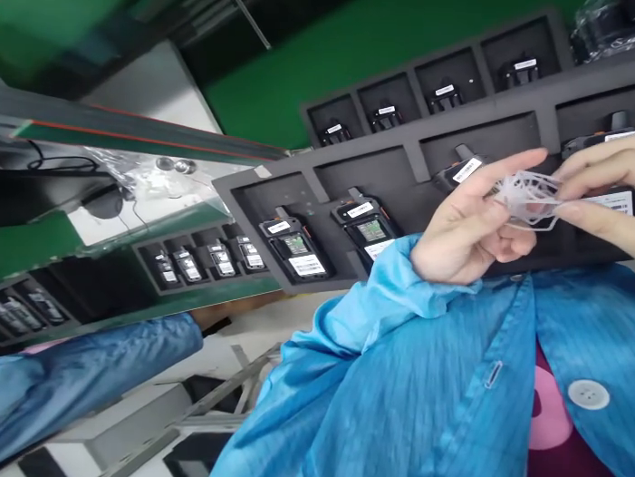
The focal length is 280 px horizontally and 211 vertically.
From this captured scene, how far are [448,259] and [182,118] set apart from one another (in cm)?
85.2

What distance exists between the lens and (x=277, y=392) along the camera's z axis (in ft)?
0.766

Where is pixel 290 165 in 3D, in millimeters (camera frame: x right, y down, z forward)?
(-26, -105, 323)

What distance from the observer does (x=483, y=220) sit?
14.5cm

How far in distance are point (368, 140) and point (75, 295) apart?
1.065 metres

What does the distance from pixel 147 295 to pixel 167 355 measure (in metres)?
0.379

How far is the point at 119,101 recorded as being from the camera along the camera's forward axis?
2.966 feet

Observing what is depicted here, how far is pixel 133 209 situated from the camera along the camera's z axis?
999 millimetres

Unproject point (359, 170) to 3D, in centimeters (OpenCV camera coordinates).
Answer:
(4.7, -9.9, 31.0)

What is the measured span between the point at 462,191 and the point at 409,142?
0.097 metres

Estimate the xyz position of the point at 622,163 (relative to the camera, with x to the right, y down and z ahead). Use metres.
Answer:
(0.146, -0.048, 0.105)

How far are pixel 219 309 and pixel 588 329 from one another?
1.586 metres

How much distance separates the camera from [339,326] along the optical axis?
288 mm

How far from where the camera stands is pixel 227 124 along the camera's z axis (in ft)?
2.606

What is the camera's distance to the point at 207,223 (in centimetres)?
86.0

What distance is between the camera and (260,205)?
0.393 metres

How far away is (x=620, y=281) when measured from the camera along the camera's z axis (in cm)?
17.6

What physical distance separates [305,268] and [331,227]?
0.085 m
